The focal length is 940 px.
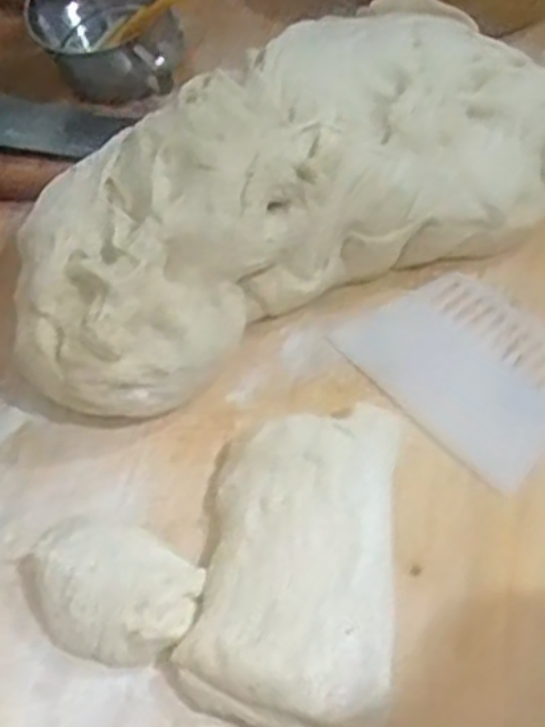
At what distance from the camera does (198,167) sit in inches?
25.98

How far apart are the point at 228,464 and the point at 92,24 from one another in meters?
0.502

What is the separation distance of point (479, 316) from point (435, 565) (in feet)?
0.643

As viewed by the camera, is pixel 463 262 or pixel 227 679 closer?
pixel 227 679

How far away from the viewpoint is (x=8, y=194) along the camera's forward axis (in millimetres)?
812

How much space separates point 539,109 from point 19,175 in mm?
447

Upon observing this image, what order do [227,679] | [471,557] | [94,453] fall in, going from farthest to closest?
[94,453], [471,557], [227,679]

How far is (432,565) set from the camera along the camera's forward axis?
0.601 m

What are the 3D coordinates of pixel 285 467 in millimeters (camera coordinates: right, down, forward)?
(9, 65, 615)

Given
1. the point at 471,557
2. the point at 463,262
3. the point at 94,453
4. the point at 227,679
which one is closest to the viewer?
the point at 227,679

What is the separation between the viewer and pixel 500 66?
744 millimetres

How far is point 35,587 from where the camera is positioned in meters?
0.602

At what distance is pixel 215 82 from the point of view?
69.9 cm

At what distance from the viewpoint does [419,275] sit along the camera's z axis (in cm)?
73.9

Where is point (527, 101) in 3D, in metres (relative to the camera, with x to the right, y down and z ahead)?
(0.208, -0.213, 0.733)

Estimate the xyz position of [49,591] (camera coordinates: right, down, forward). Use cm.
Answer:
(-13.0, 13.1, 58.8)

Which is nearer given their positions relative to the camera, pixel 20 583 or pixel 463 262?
pixel 20 583

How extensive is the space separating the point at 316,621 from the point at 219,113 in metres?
0.356

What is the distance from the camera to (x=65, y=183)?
2.365ft

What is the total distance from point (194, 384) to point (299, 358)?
9.0cm

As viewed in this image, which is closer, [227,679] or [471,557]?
[227,679]

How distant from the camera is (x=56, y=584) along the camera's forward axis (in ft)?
1.923

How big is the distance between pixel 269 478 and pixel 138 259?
0.170m
